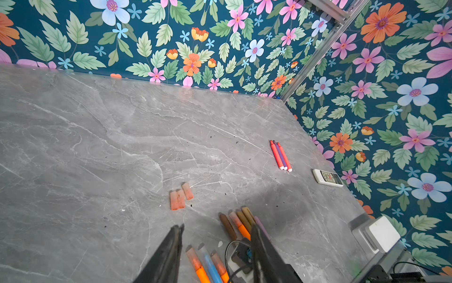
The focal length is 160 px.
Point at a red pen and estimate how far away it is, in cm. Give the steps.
Pixel: (273, 146)
Endpoints: (270, 140), (282, 169)
Size in the image = √((282 - 270)² + (169 - 140)²) = 31 px
True size ≈ 11.4 cm
Distance from the camera = focal length × true size / size in the image = 160 × 11.4 / 31 = 58.8 cm
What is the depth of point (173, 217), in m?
0.34
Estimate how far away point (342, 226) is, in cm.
52.6
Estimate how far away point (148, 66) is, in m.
0.54
